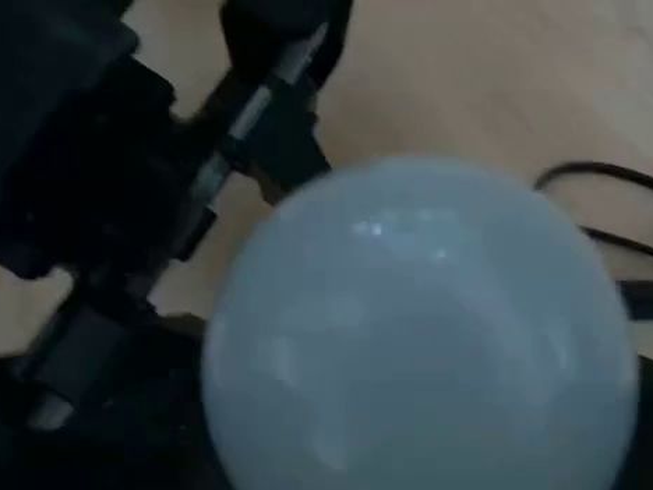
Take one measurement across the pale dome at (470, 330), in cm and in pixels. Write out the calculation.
Real size ≈ 6.7 cm
Endpoints: (207, 330), (629, 330)
Apparent size = 629 - 207 = 422 px
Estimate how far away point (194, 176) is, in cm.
13.5
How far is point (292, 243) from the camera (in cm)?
6.9
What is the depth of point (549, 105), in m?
0.21
